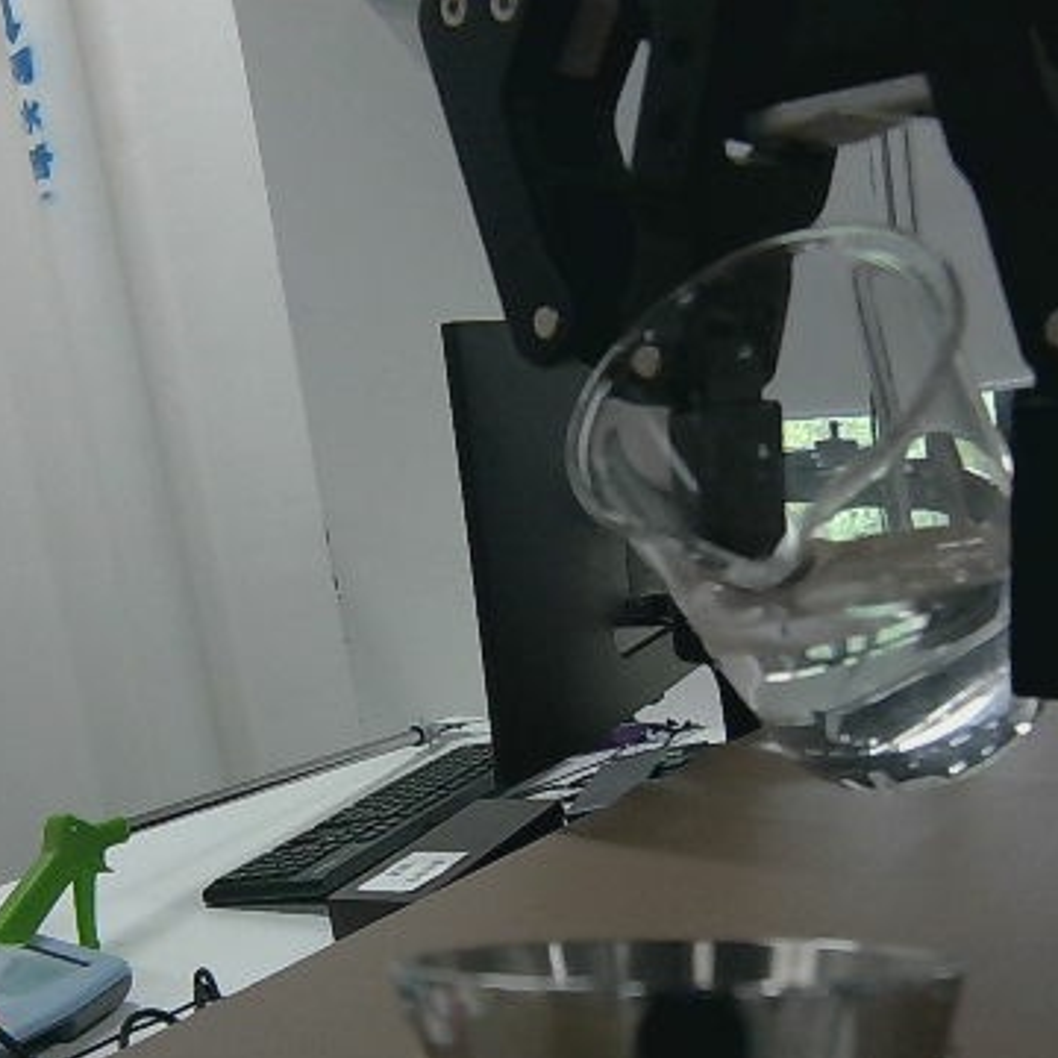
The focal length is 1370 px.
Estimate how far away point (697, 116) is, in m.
0.189
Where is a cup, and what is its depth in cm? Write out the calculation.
Pixel: (786, 436)
Edges: (728, 259), (882, 786)
Span in pixels = √((882 − 728)² + (786 − 259)²) = 549 px
Actual span ≈ 7.6 cm
Depth = focal length × actual span ÷ span in pixels = 1370 × 7.6 ÷ 549 = 19.0 cm
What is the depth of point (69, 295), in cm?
240.6
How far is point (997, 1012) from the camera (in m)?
0.595
